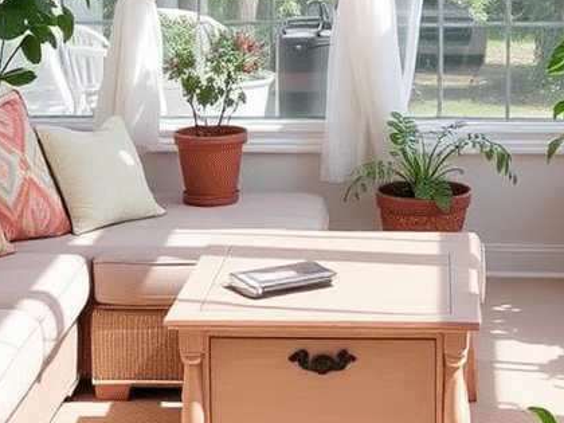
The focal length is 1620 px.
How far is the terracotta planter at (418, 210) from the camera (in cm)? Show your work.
Edges: (377, 206), (469, 206)
True span ~ 32.7 cm
Apparent span = 469 - 377 = 92 px
Depth = focal length * true span / apparent span = 1620 * 32.7 / 92 = 575.8 cm
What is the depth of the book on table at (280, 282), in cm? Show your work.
Edges: (229, 287), (332, 269)
True span ~ 27.4 cm
Apparent span = sqrt((332 - 229)**2 + (287 - 269)**2) = 105 px
Depth = focal length * true span / apparent span = 1620 * 27.4 / 105 = 422.7 cm
